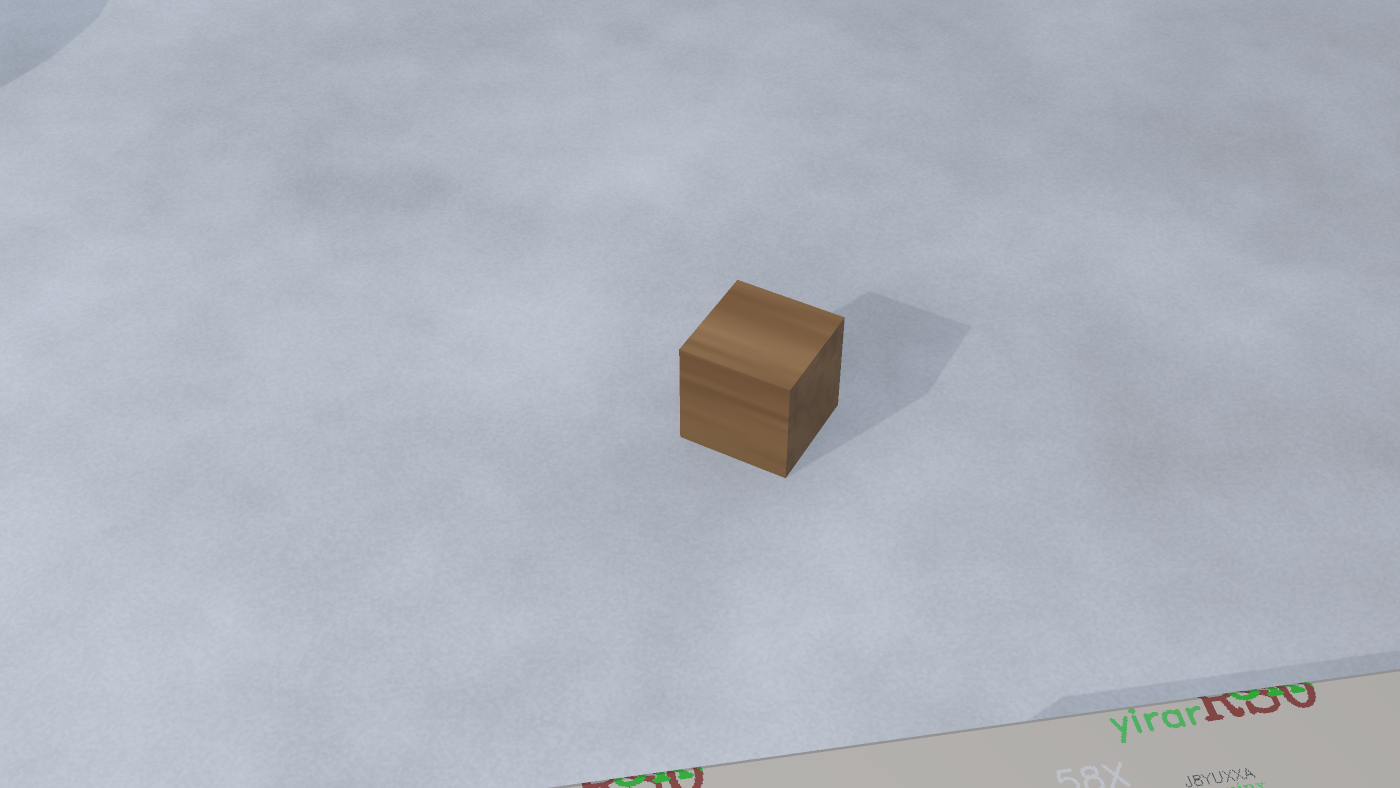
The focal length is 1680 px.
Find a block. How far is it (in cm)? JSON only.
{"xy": [760, 377], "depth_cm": 29.4}
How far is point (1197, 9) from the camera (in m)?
0.425
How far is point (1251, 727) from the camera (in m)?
0.160
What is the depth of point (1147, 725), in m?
0.160
